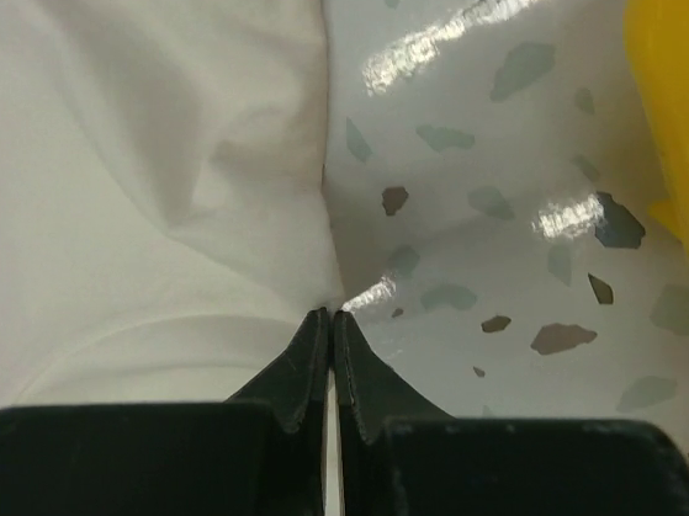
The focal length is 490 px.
Question: closer to camera: the cloth at (290,251) or the point at (493,67)? Tell me briefly.
Answer: The point at (493,67).

Question: Find which of the point at (10,68) and the point at (507,63) lies farther from the camera. Tell me briefly.
Answer: Looks like the point at (10,68).

Question: Depth of the point at (202,4) from the viewer? Tell me briefly.
Answer: Depth: 15.5 cm.

Question: what depth is the point at (52,104) at
Tell me briefly.
Answer: Roughly 18.3 cm.

Question: What is the Euclidean distance between the point at (52,104) and the cloth at (290,251)? Tell me briefly.
Answer: Just about 10.9 cm.

Question: Quick one: depth of the point at (157,249)? Tell me briefly.
Answer: Maybe 19.1 cm.

